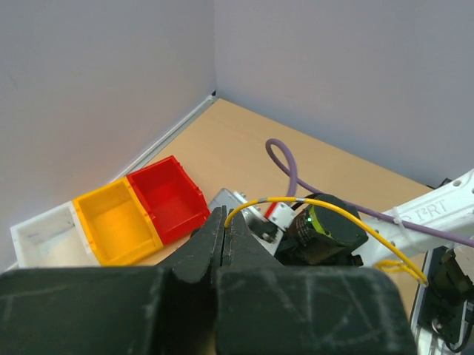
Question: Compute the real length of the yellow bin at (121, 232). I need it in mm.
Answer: 182 mm.

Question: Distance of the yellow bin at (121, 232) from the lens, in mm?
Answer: 656 mm.

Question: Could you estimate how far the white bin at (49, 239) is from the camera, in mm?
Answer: 636 mm.

